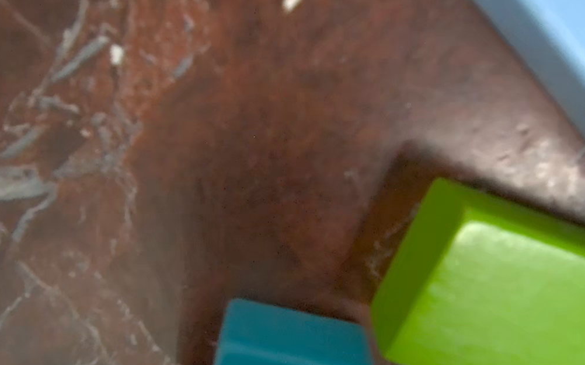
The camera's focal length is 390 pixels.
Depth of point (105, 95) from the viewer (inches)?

2.7 in.

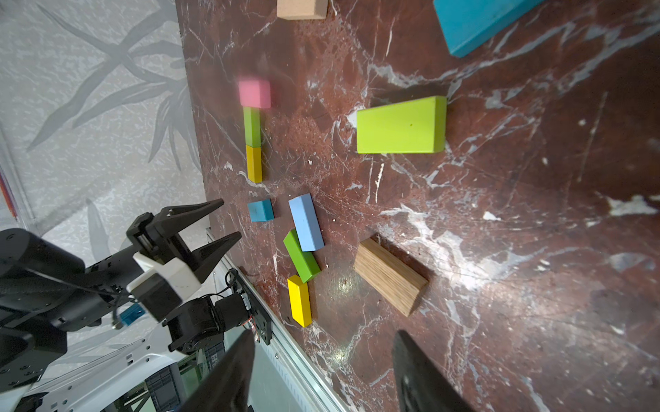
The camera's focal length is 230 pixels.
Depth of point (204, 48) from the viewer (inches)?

17.0 in.

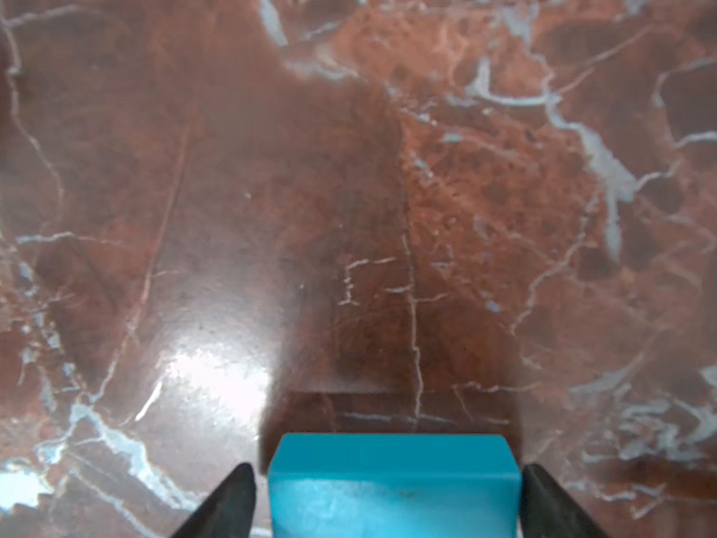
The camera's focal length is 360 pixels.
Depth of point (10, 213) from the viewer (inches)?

3.7 in.

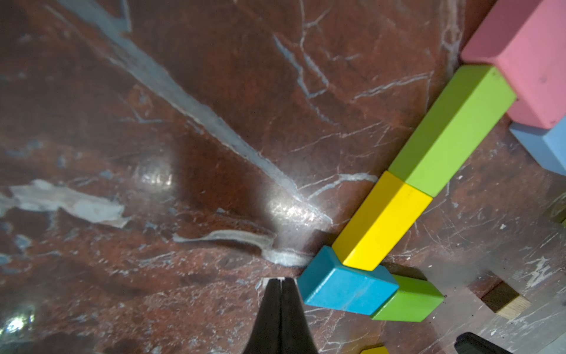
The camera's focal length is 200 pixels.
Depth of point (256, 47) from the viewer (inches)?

2.5 in.

